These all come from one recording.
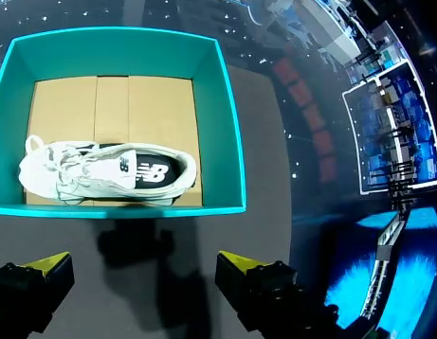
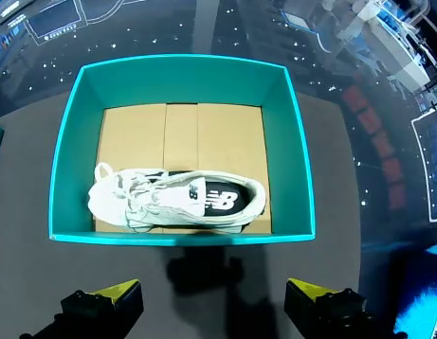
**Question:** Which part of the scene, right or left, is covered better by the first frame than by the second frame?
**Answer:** right

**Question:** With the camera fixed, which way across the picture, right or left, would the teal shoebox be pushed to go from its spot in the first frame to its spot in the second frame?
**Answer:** right

